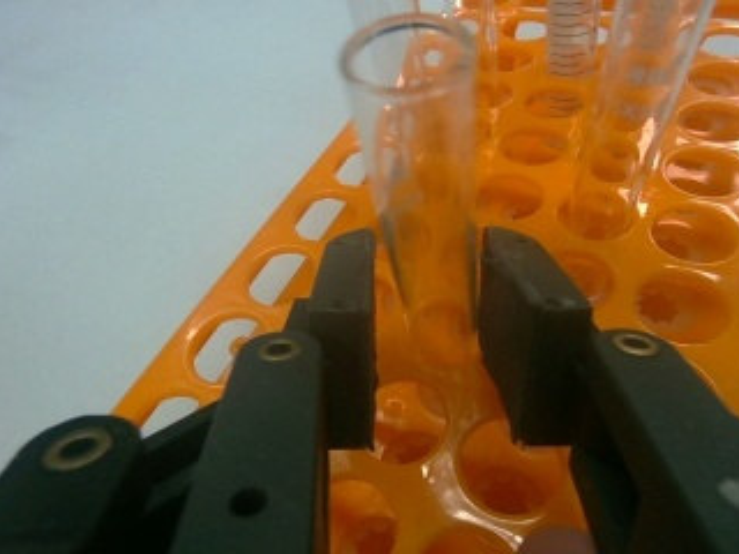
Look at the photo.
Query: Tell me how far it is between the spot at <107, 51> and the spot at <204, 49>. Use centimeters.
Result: 7.8 centimeters
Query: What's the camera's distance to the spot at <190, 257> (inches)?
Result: 8.3 inches
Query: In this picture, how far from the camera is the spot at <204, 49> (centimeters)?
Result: 33.3 centimeters
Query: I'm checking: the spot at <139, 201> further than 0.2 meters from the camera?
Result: yes
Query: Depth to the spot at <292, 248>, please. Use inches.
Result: 5.4 inches
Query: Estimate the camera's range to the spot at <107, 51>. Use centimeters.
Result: 35.6 centimeters
